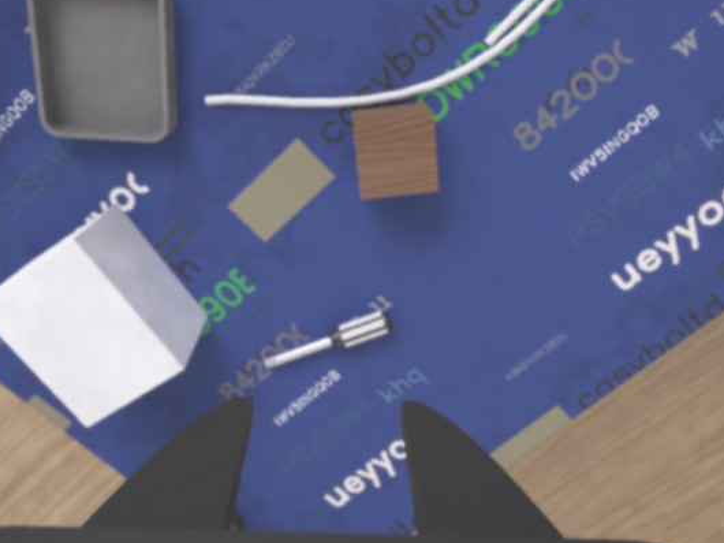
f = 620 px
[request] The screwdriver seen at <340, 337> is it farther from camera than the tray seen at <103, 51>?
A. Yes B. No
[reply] A
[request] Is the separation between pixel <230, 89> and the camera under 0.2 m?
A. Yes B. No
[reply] B
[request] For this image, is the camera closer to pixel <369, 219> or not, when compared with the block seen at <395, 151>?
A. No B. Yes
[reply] A
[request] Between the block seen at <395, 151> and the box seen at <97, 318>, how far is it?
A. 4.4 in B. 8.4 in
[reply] B
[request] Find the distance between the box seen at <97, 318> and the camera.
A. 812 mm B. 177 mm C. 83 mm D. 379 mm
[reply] D
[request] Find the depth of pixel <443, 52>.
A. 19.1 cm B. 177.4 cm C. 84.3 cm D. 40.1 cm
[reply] D
